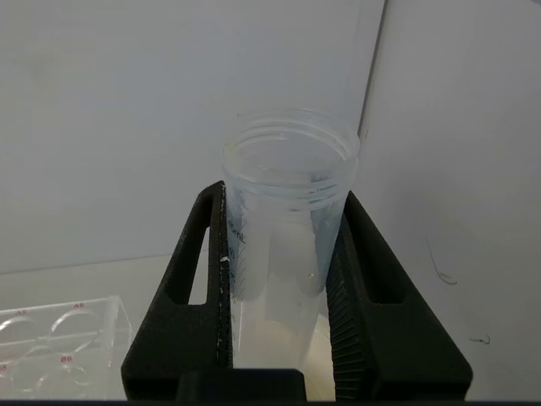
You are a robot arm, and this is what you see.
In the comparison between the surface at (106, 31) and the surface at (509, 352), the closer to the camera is the surface at (509, 352).
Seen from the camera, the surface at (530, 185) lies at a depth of 6.4 in.
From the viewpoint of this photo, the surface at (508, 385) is 7.4 in away.
